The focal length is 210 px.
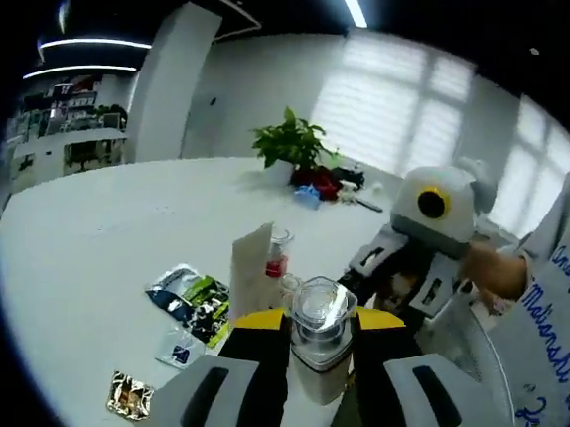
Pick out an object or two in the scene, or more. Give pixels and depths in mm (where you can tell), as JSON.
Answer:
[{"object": "white tube", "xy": [252, 273], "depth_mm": 188}, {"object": "potted plant", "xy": [293, 145], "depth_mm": 916}, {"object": "white table", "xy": [104, 234]}, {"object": "clear-capped bottle", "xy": [320, 364]}]

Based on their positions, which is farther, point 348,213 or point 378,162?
point 378,162

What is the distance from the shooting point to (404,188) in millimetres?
148

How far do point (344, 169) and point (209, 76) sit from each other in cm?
290.4

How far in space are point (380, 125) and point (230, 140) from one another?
78.95 inches

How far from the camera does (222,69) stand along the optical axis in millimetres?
2677

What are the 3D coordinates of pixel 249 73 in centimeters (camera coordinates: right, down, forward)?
(-57.2, -198.4, 251.1)

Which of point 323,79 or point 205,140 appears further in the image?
point 205,140

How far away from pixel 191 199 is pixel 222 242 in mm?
267

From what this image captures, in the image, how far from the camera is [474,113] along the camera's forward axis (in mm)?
1392

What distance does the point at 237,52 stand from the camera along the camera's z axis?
253.6 cm

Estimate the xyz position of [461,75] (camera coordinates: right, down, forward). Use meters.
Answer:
(1.906, -1.619, 1.346)

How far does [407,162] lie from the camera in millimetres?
1909

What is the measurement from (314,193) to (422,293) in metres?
0.757

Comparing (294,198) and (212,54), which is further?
(212,54)

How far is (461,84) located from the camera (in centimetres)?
138.3

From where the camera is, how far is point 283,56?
2263 mm

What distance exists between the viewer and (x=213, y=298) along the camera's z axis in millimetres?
316
